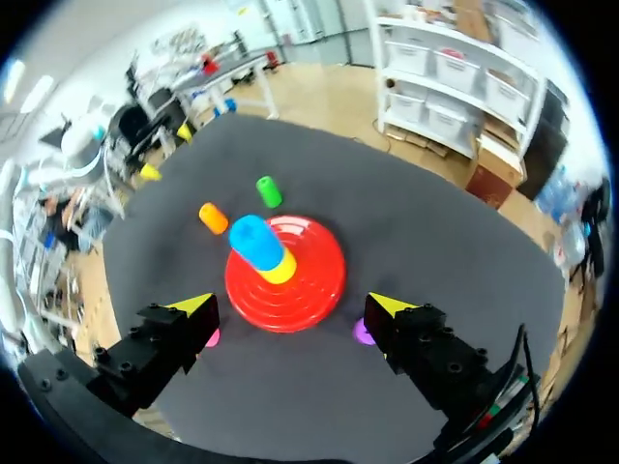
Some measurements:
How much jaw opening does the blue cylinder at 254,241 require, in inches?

Around 1.5 inches

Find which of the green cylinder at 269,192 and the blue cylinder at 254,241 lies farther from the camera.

The green cylinder

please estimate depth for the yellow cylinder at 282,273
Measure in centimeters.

Around 24.1 centimeters

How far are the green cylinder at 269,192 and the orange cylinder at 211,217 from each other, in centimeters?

Around 10.6 centimeters

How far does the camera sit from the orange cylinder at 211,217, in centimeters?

Around 32.3 centimeters

